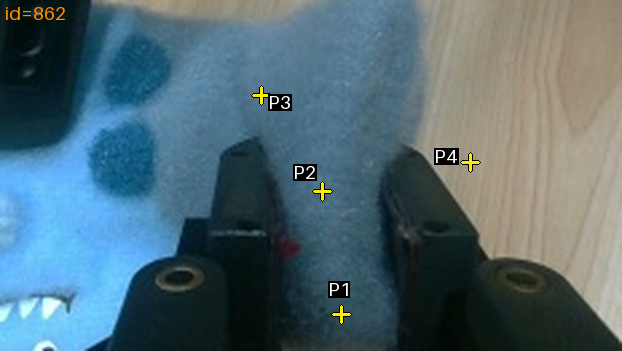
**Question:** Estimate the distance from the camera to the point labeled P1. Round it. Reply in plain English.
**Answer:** Roughly 7 cm.

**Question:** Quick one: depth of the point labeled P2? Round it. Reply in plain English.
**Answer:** I'd estimate 8 cm.

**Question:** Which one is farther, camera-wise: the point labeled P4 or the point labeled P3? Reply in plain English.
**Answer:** It would be the point labeled P4.

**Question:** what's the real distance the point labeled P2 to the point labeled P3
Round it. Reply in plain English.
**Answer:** Straight line: 2 cm.

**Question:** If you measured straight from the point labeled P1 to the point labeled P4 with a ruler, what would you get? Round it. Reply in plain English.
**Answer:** Just about 17 cm.

